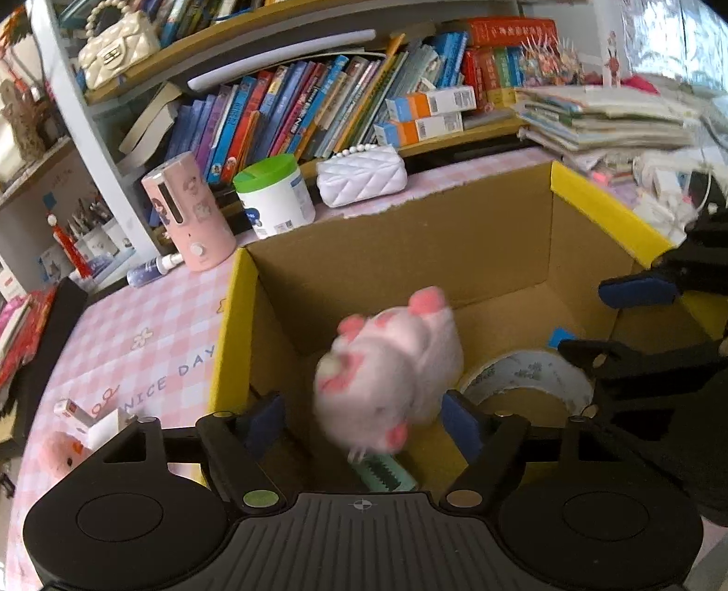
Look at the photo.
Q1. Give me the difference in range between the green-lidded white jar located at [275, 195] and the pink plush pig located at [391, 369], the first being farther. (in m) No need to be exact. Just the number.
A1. 0.26

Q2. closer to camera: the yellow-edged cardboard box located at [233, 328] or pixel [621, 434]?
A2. pixel [621, 434]

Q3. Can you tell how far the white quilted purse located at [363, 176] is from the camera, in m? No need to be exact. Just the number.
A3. 0.46

